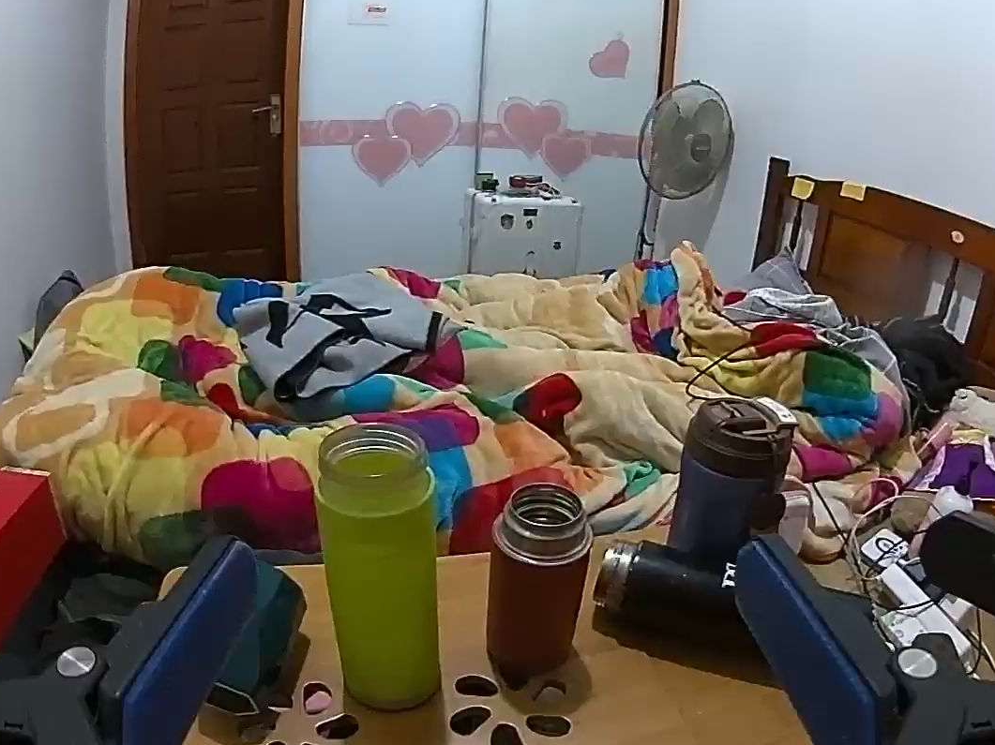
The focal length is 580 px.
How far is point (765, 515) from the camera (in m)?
0.386
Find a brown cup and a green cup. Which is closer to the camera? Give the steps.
Brown cup: at (537, 584), depth ≈ 32.2 cm
Green cup: at (377, 568), depth ≈ 27.4 cm
Depths: 27.4 < 32.2
Closer: green cup
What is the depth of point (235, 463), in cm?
59.5
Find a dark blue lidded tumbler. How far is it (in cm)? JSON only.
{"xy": [732, 477], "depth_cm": 38.0}
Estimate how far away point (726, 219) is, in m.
1.998
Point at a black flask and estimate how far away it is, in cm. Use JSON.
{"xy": [661, 584], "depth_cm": 37.6}
